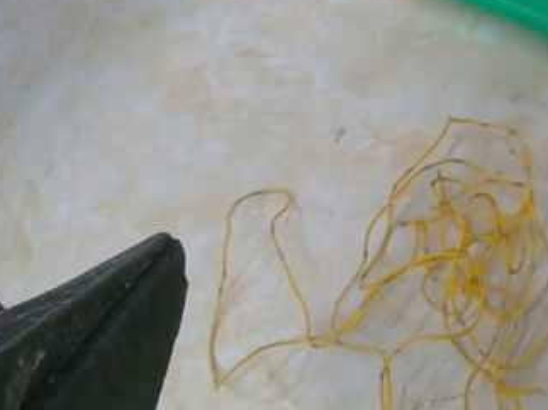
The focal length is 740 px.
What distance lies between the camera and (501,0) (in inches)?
11.38

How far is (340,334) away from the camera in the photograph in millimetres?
305

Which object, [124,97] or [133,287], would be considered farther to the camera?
[124,97]

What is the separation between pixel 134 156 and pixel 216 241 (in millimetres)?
81

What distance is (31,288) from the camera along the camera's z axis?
40.4 centimetres

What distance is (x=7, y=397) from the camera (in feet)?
0.296

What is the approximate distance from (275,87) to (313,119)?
0.109 feet

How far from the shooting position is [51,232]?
1.359ft

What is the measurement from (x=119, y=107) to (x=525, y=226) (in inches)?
9.64

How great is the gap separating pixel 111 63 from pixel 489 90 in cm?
23.5

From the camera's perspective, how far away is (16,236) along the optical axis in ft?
1.401

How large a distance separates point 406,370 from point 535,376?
5.0cm

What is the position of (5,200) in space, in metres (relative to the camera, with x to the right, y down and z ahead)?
(-0.146, -0.004, 0.442)

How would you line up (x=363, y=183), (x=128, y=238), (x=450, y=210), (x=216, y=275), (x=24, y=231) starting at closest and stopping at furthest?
(x=450, y=210) → (x=363, y=183) → (x=216, y=275) → (x=128, y=238) → (x=24, y=231)

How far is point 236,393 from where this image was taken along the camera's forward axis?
1.047 ft

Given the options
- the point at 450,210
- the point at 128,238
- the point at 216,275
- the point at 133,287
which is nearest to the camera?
the point at 133,287

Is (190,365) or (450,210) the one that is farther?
(190,365)

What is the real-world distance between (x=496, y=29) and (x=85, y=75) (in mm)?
249

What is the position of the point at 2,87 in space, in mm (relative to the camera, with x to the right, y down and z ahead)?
(-167, -75, 492)

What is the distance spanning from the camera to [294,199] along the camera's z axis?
343 mm

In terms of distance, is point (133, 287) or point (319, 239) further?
point (319, 239)

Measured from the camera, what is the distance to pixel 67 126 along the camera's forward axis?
1.459 ft

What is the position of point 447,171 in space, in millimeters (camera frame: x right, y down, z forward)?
(74, -14, 309)
